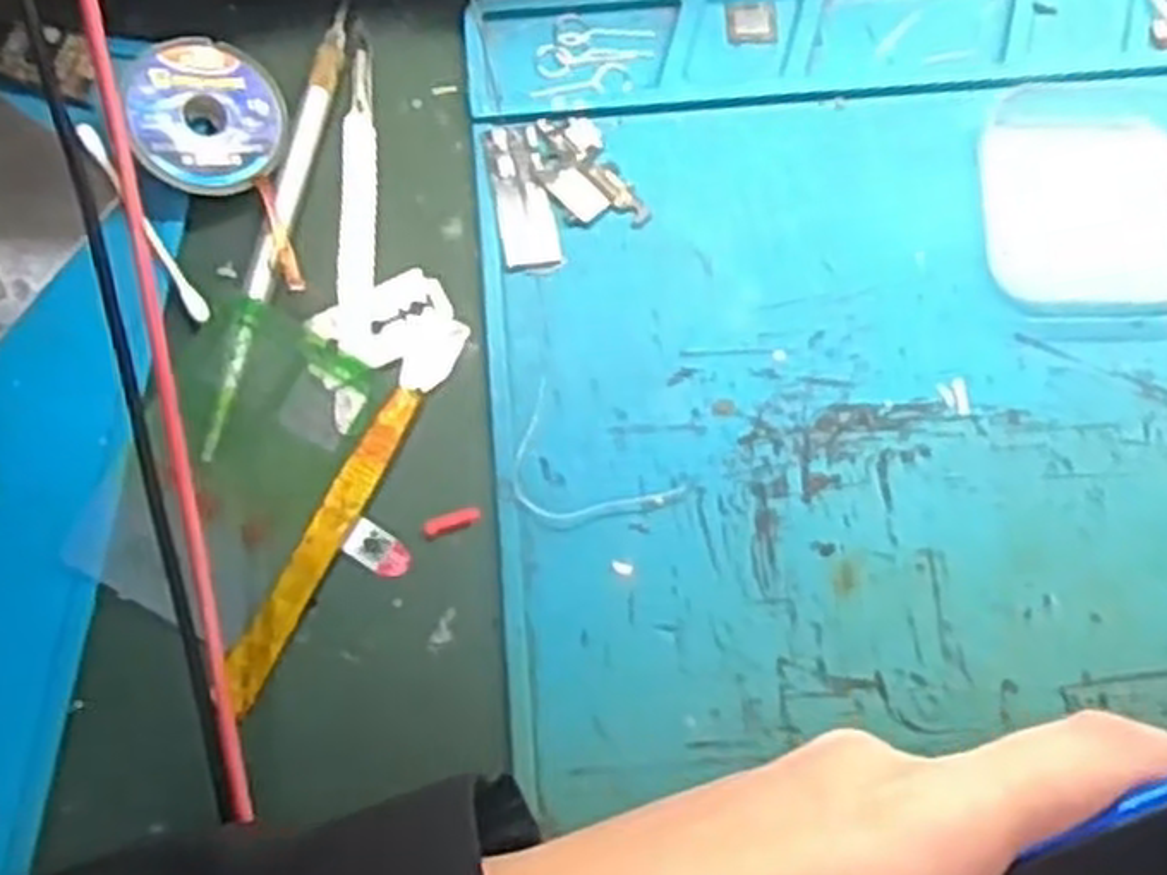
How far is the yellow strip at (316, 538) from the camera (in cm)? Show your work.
Opposite edges: (407, 389), (232, 694)
Physical span ~ 9.3 cm
Apparent span = sqrt((407 - 232)**2 + (694 - 389)**2) = 352 px
Focal length ~ 1230 px
Distance from the camera = focal length * physical span / apparent span = 1230 * 9.3 / 352 = 32.5 cm
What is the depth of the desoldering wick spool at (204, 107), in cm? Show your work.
Opposite edges: (124, 115), (287, 115)
Physical span ~ 4.6 cm
Apparent span = 287 - 124 = 163 px
Distance from the camera = focal length * physical span / apparent span = 1230 * 4.6 / 163 = 34.7 cm
